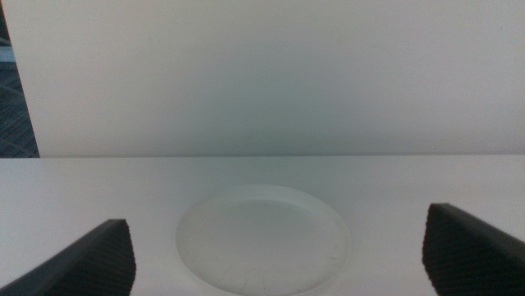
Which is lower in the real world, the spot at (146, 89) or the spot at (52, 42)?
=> The spot at (146, 89).
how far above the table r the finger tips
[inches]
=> About 7.5 inches.
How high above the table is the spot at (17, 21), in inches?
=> About 7.5 inches.
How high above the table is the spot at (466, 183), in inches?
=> About 0.0 inches.
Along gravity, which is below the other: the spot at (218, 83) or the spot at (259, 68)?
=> The spot at (218, 83).
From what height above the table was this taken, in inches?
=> About 10.5 inches.
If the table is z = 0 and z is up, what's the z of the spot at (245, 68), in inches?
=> About 5.0 inches.
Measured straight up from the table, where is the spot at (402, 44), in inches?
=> About 6.7 inches.
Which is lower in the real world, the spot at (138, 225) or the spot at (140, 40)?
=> The spot at (138, 225).
